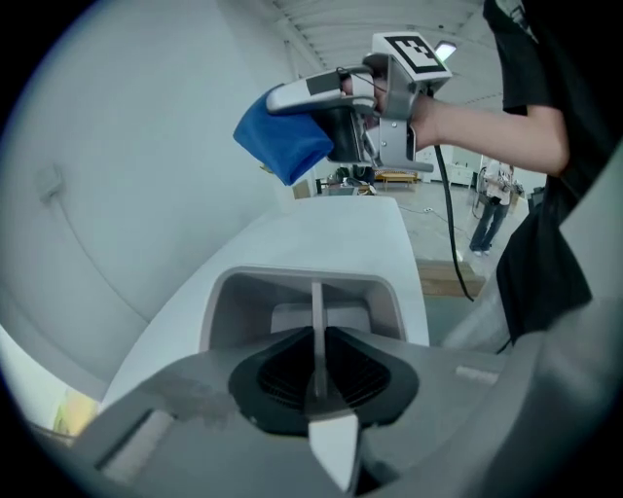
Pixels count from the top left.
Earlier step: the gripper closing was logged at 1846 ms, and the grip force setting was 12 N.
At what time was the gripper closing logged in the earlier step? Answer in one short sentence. The gripper closing was logged at 1846 ms.
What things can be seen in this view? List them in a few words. Blue item, hand-held gripper, black-and-white marker, white surface, black cable, people
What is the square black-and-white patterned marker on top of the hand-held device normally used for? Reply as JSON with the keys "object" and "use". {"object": "square black-and-white marker", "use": "letting a camera track position and orientation"}
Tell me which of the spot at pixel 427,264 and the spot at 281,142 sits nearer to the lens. The spot at 281,142 is closest.
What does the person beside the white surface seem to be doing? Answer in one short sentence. They seem to be using a hand-held gripper to move a blue item over the white surface.
